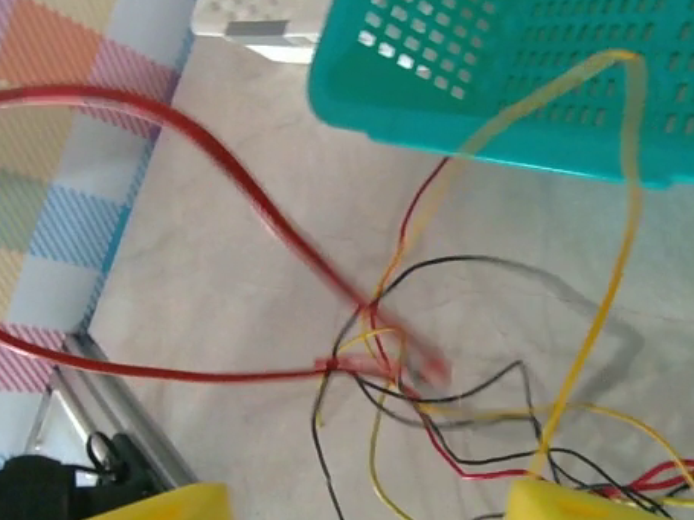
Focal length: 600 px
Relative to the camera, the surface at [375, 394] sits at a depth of 377 mm.
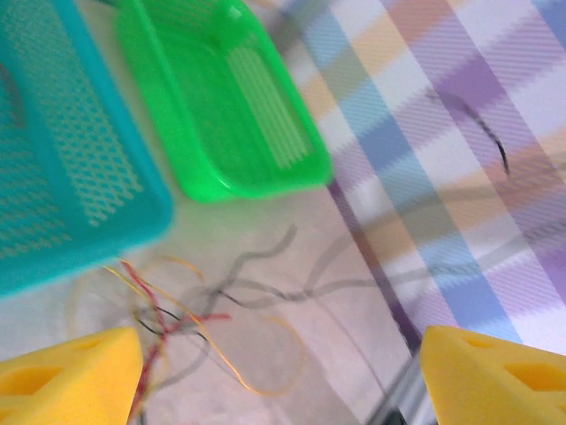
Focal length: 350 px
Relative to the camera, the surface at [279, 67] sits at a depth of 582 mm.
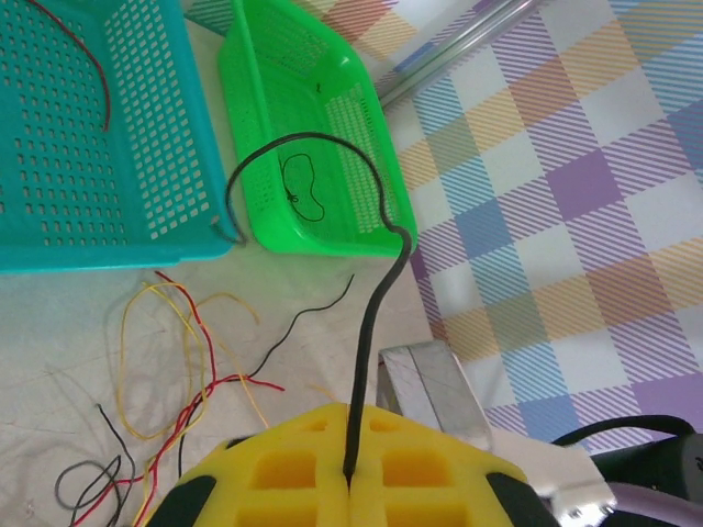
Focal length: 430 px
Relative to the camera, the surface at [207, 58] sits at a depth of 577 mm.
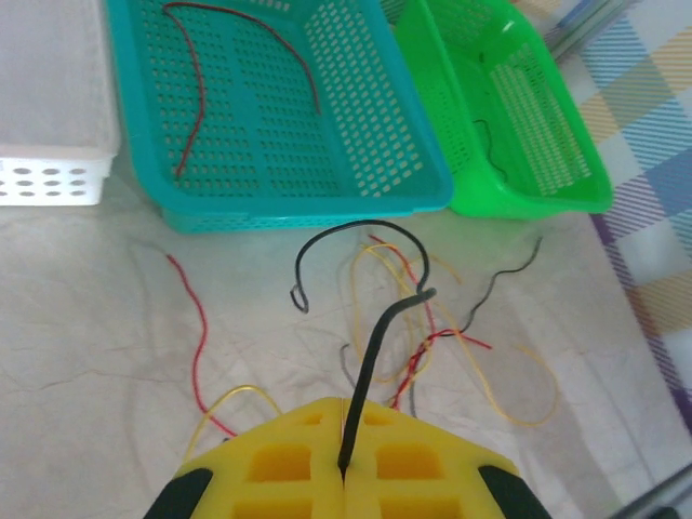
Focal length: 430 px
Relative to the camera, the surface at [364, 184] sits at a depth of 442 mm.
